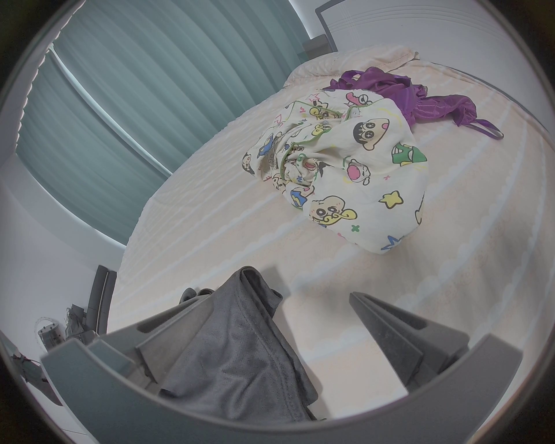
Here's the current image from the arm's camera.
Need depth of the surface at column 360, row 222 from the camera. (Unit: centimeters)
13.3 centimeters.

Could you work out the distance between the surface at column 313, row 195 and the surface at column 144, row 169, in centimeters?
177.7 centimeters.

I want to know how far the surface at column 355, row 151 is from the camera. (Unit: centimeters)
16.8 centimeters.

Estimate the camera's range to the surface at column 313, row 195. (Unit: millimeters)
170 millimeters.

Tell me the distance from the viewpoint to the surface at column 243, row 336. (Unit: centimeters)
13.0 centimeters.

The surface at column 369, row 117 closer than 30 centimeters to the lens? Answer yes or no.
Yes.

